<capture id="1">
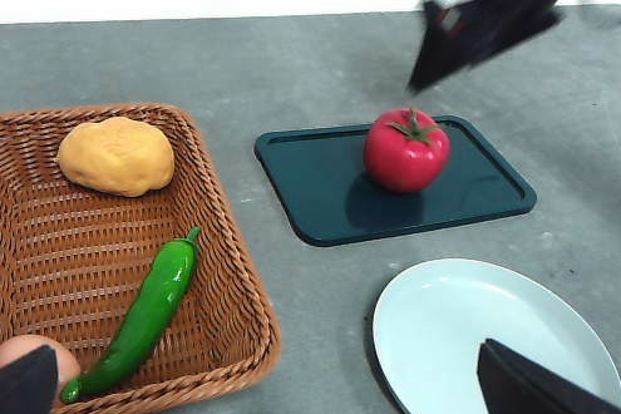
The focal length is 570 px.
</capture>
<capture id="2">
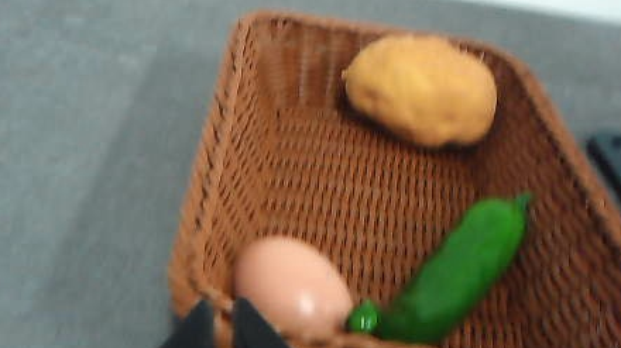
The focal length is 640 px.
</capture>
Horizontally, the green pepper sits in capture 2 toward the right.
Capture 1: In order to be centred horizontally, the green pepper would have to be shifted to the right.
